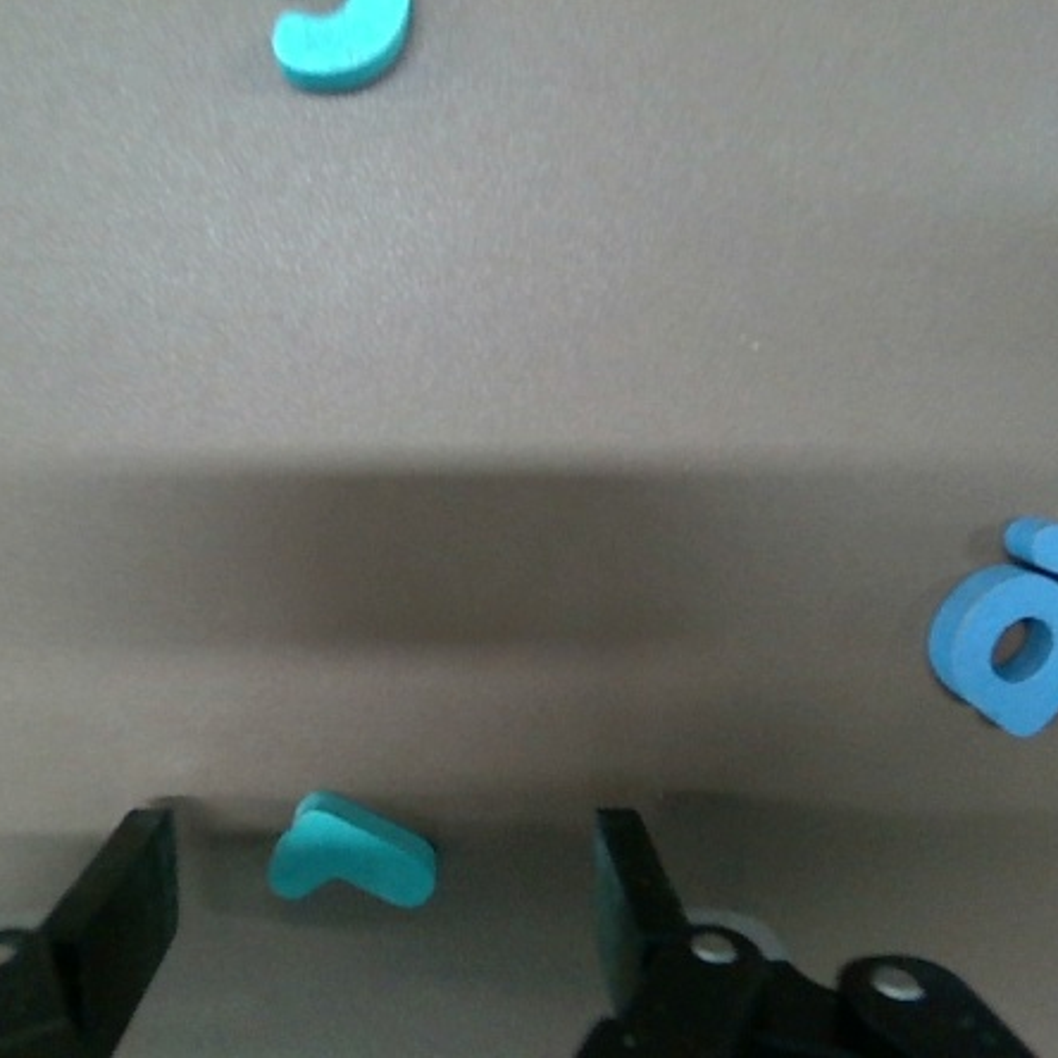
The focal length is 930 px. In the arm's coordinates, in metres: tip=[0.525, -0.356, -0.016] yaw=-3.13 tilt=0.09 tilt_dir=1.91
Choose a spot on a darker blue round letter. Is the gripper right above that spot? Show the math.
Darker blue round letter: pixel (1035, 625)
Where the gripper would land: (383, 845)
Offset right in the image ≈ 0.108 m
Offset up in the image ≈ 0.041 m
Image right, in the arm's axes = (cos(yaw), sin(yaw)) = (cos(-3.13), sin(-3.13)) = (-1.000, -0.012)
Image up, in the arm's axes = (-sin(yaw), cos(yaw)) = (0.012, -1.000)
Move = offset right × image right + offset up × image up = 0.108 × (-1.000, -0.012) + 0.041 × (0.012, -1.000) = (-0.108, -0.042) m
New position = tip + move = (0.525, -0.356) + (-0.108, -0.042) = (0.417, -0.398) m
Distance to move = √((-0.108)² + (-0.042)²) = 0.116 m
Lined up (within 0.02 m)? 0.116 ≥ 0.02, so no
